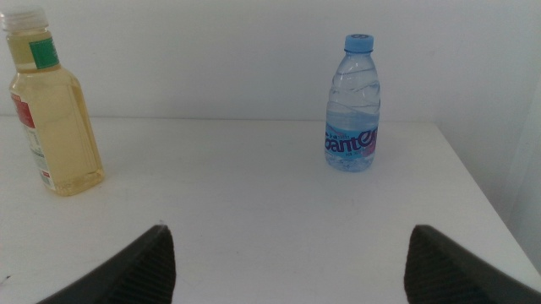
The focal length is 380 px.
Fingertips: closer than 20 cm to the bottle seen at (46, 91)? no
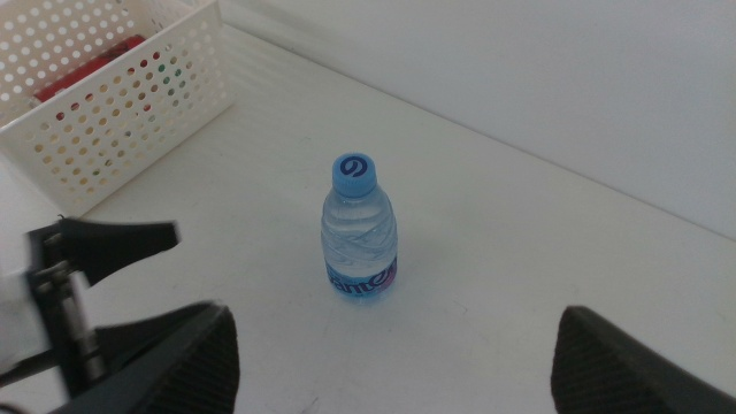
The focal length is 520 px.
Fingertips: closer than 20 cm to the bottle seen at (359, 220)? no
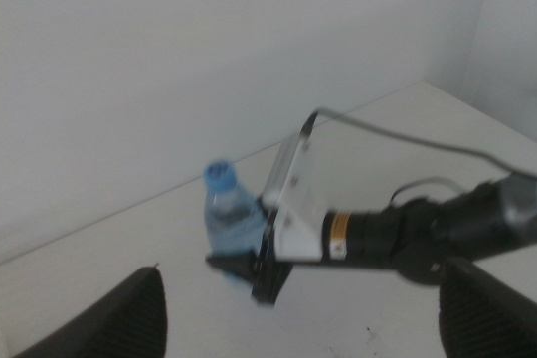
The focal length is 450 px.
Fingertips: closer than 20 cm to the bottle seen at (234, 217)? no
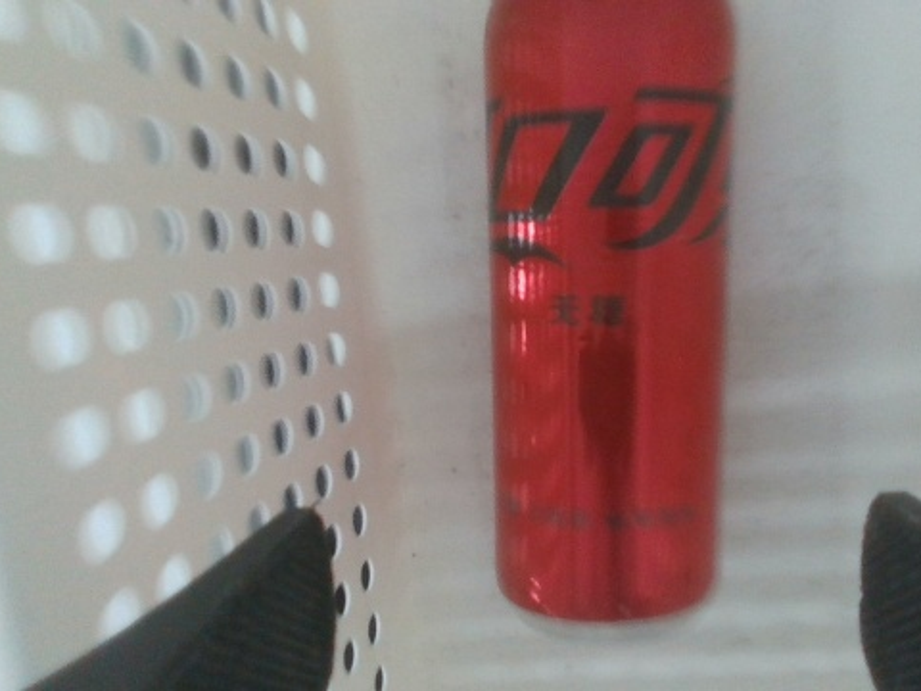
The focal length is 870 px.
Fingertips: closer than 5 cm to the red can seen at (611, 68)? no
